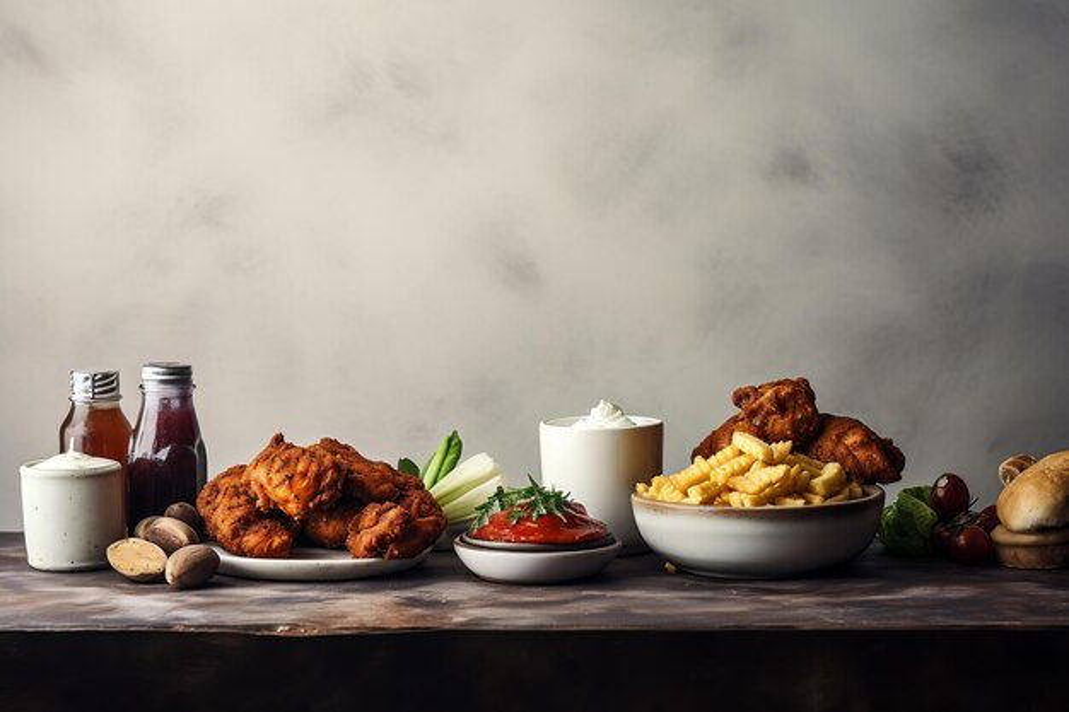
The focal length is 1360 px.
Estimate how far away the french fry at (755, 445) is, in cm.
210.8
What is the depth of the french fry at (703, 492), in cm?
208.4
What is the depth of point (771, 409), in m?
2.244
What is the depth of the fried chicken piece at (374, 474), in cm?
219.7
